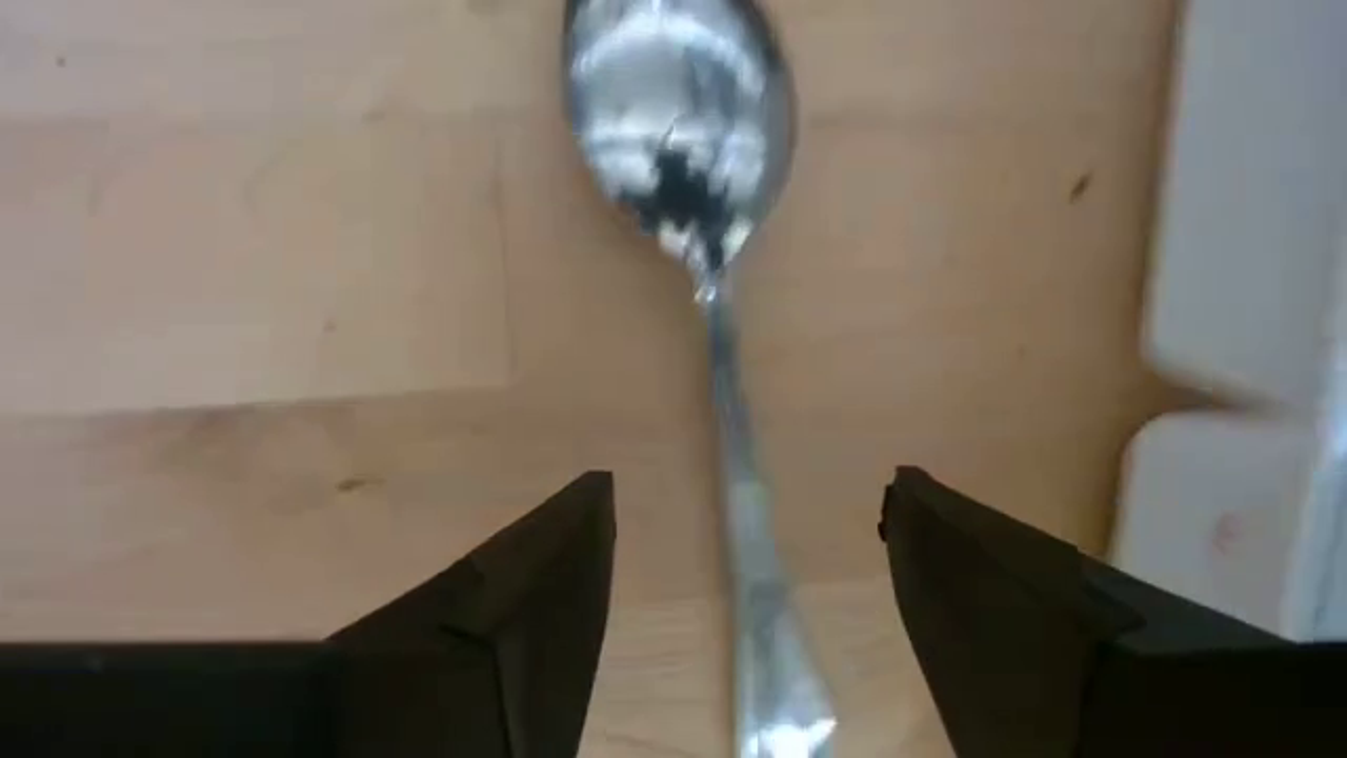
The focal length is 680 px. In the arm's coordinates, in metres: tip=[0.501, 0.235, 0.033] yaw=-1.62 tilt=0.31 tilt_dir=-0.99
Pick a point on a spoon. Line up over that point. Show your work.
Spoon: pixel (731, 415)
Spot straight below the gripper: (692, 455)
Offset right in the image ≈ 0.008 m
Offset up in the image ≈ 0.008 m
Image right, in the arm's axes = (cos(yaw), sin(yaw)) = (cos(-1.62), sin(-1.62)) = (-0.049, -0.999)
Image up, in the arm's axes = (-sin(yaw), cos(yaw)) = (0.999, -0.049)
Move = offset right · image right + offset up · image up = 0.008 · (-0.049, -0.999) + 0.008 · (0.999, -0.049) = (0.008, -0.008) m
Target = tip + move = (0.501, 0.235) + (0.008, -0.008) = (0.509, 0.227) m
Distance to move = √(0.008² + (-0.008)²) = 0.011 m
Lined up to begin with (within 0.02 m)? 0.011 < 0.02, so yes
